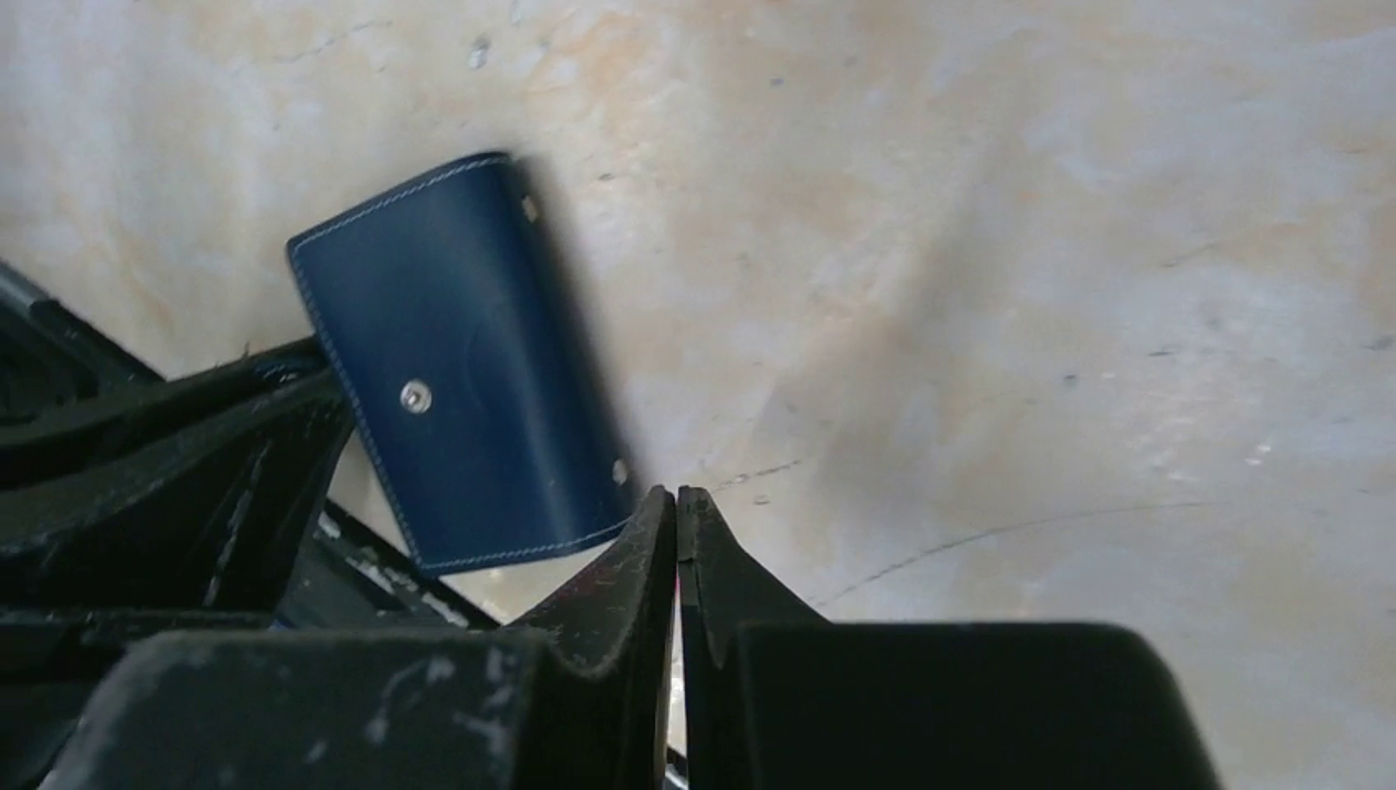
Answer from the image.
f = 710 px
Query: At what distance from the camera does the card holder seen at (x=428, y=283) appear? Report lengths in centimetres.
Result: Roughly 18.5 centimetres from the viewpoint.
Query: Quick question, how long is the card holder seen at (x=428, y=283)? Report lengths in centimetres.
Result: It's about 10.3 centimetres long.
